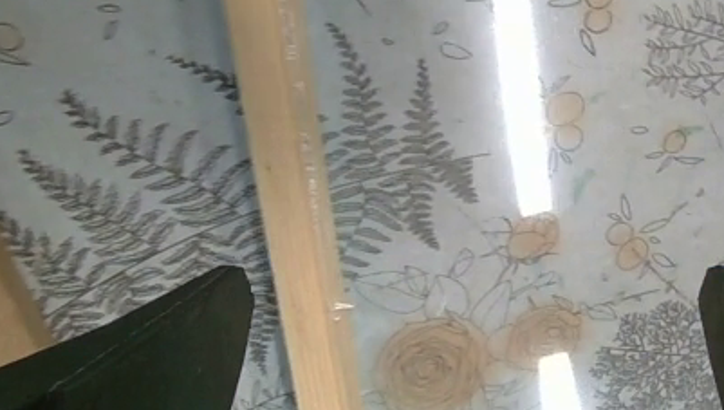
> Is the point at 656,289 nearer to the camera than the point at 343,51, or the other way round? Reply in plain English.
That would be the point at 343,51.
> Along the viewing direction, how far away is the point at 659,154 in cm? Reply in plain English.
Roughly 25.0 centimetres.
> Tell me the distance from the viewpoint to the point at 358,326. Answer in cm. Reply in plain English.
Around 25.5 centimetres.
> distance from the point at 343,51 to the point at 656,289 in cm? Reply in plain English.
Roughly 14.1 centimetres in a straight line.
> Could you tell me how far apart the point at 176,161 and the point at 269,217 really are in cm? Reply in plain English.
3.0 centimetres or so.
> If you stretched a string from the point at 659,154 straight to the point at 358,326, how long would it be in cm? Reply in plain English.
Approximately 11.5 centimetres.
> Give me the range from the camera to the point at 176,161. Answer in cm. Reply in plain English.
Approximately 22.8 centimetres.
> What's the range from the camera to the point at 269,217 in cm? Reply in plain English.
The camera is 22.9 centimetres from the point at 269,217.
